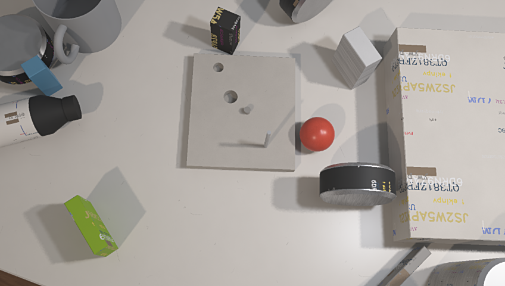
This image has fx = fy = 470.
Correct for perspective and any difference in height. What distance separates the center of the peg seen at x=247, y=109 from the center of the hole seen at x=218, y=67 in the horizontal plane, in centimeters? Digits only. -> 7
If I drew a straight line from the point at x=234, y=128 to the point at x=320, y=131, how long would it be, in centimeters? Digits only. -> 11
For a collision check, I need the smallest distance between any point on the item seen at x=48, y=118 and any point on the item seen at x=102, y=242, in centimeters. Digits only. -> 9
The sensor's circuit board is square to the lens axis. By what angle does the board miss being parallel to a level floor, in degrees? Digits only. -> 17
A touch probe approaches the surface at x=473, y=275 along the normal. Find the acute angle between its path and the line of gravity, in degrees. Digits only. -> 90
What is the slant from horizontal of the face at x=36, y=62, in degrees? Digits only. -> 0
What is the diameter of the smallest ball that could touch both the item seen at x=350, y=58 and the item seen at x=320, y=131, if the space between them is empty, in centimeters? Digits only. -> 6
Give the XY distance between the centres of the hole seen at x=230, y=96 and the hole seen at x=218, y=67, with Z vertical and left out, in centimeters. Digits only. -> 4
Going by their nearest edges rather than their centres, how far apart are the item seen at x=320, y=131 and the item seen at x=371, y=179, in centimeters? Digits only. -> 3
